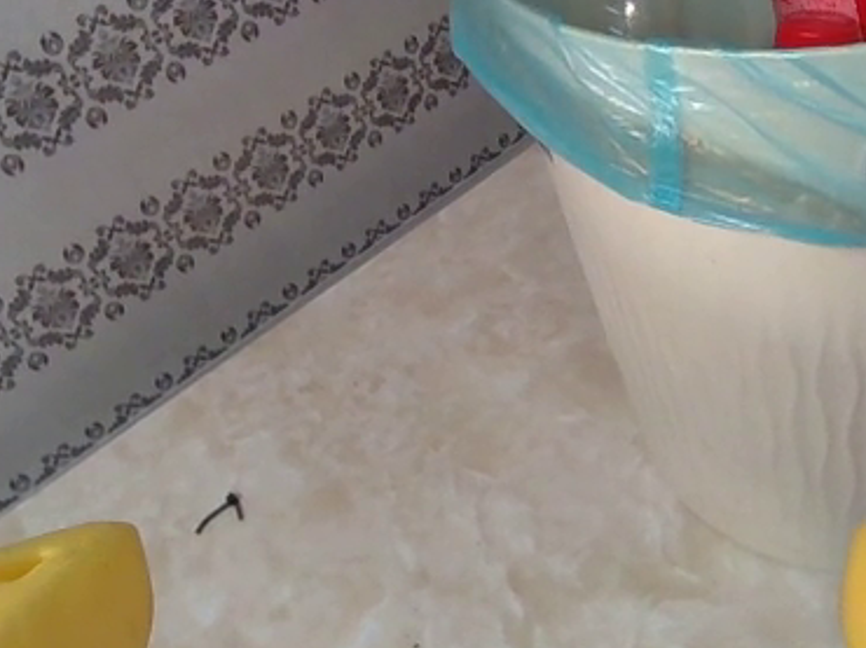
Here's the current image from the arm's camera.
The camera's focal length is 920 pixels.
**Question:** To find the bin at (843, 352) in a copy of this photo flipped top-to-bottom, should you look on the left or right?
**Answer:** Right

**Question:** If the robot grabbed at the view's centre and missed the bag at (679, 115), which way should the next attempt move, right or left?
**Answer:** Right

